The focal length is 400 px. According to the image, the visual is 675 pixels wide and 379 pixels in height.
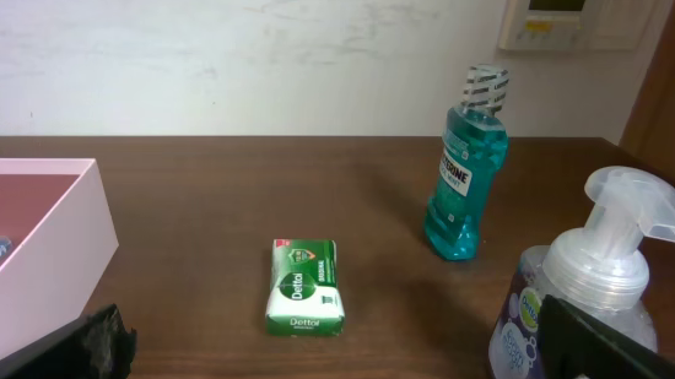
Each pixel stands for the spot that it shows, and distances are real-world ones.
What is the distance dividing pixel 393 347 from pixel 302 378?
0.07 metres

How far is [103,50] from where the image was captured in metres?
0.52

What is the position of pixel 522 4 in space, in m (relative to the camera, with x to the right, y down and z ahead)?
(0.259, -0.261, 0.564)

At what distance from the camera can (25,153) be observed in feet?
1.70

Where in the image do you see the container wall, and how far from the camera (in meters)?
(37, 272), 0.229 meters

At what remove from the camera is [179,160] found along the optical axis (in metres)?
0.53

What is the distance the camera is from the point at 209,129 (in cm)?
60.4

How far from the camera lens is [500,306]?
1.127 feet

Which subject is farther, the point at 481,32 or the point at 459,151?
the point at 481,32

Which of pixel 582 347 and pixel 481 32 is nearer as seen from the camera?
pixel 582 347

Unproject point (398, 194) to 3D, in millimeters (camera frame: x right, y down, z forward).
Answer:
(73, 6, 491)

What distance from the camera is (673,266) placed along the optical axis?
1.338ft

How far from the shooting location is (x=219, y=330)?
0.30 m

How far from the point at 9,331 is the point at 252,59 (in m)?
0.45

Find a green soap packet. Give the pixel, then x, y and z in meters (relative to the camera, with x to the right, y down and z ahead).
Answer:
(304, 286), at (-0.025, 0.073, 0.301)

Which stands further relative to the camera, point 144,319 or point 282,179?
point 282,179

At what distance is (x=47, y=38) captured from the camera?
506mm

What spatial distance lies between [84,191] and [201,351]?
15.1cm

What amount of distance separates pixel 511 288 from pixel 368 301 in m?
0.12
